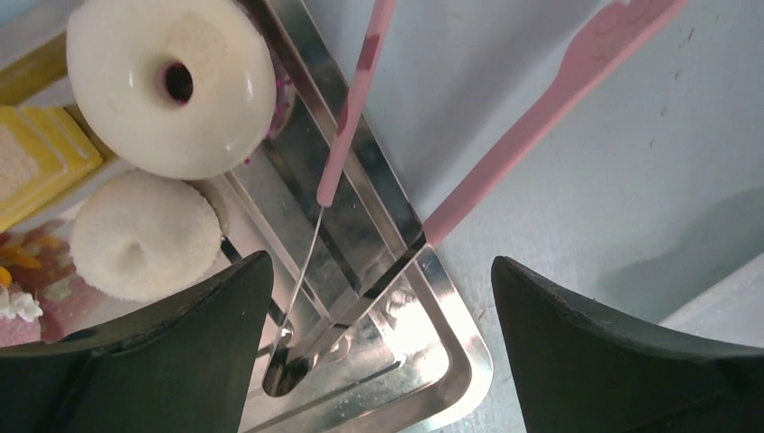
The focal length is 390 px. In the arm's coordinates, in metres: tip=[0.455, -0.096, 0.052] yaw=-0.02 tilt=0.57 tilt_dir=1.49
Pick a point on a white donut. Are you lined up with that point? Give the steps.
White donut: pixel (171, 85)
Where the gripper would land: (376, 229)
Offset right in the image: about -0.075 m
Offset up in the image: about 0.066 m
Image right, in the arm's axes = (cos(yaw), sin(yaw)) = (cos(-0.02), sin(-0.02)) = (1.000, -0.020)
Image up, in the arm's axes = (-sin(yaw), cos(yaw)) = (0.020, 1.000)
Move = offset right * image right + offset up * image up = -0.075 * (1.000, -0.020) + 0.066 * (0.020, 1.000) = (-0.074, 0.068) m
New position = tip + move = (0.455, -0.096) + (-0.074, 0.068) = (0.381, -0.028) m
Length of the move = sqrt((-0.074)^2 + 0.068^2) = 0.100 m
Lined up (within 0.02 m)? 0.100 >= 0.02, so no
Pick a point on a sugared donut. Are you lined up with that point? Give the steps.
Sugared donut: pixel (144, 237)
Where the gripper would land: (376, 229)
Offset right in the image: about -0.092 m
Offset up in the image: about 0.009 m, ignoring height (the point only appears below the landing spot because of the viewpoint)
Image right, in the arm's axes = (cos(yaw), sin(yaw)) = (cos(-0.02), sin(-0.02)) = (1.000, -0.020)
Image up, in the arm's axes = (-sin(yaw), cos(yaw)) = (0.020, 1.000)
Move = offset right * image right + offset up * image up = -0.092 * (1.000, -0.020) + 0.009 * (0.020, 1.000) = (-0.092, 0.011) m
New position = tip + move = (0.455, -0.096) + (-0.092, 0.011) = (0.363, -0.085) m
Length of the move = sqrt((-0.092)^2 + 0.011^2) = 0.093 m
Lined up (within 0.02 m)? 0.093 >= 0.02, so no
